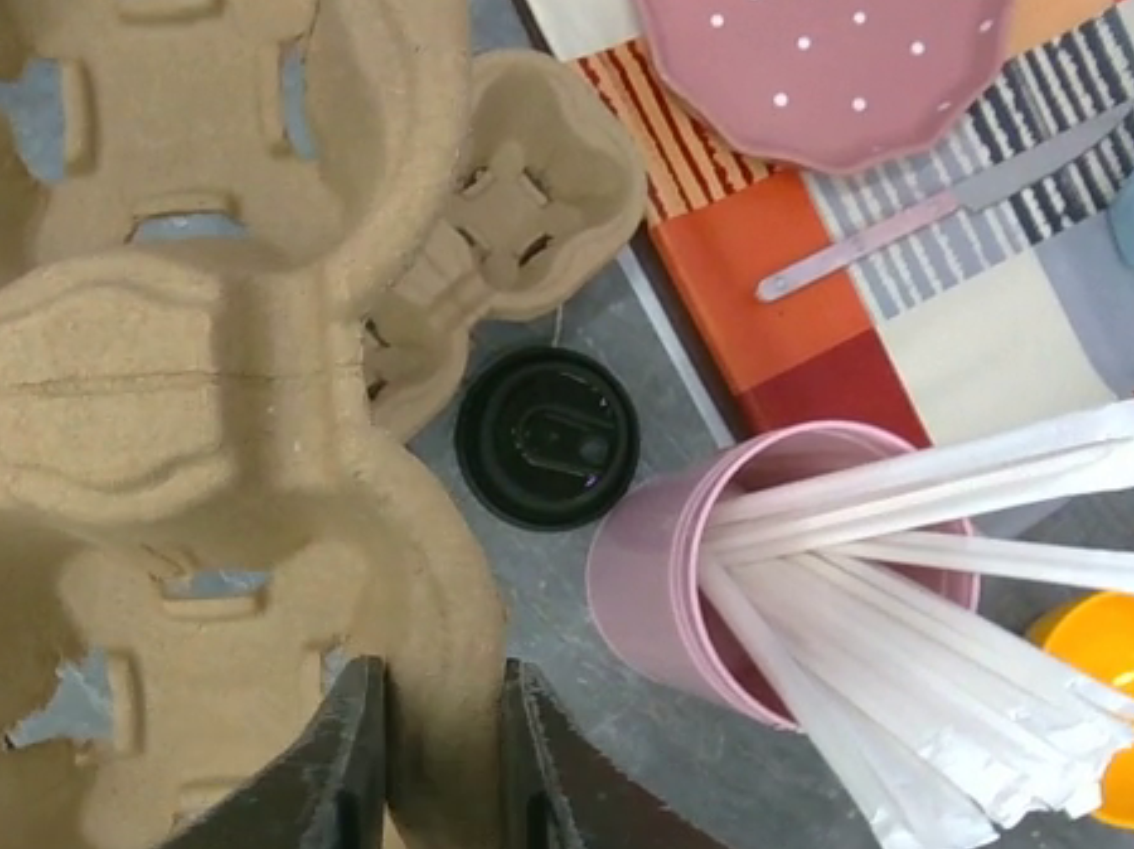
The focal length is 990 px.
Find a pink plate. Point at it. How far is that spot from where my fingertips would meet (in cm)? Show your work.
Where the fingertips would meet: at (448, 682), depth: about 14.9 cm
Pink plate: at (827, 51), depth: about 49.2 cm
Forward = object depth - fingertip depth = 49.2 - 14.9 = 34.3 cm
Right of the fingertips: about 18.6 cm
Down from the fingertips: about -26.9 cm
Total distance = sqrt(forward^2 + right^2 + down^2) = sqrt(34.3^2 + 18.6^2 + (-26.9)^2) = 47.4 cm
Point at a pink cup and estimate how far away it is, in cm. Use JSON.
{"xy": [648, 610], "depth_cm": 38.5}
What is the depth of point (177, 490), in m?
0.137
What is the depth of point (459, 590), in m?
0.134
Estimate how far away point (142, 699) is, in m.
0.172
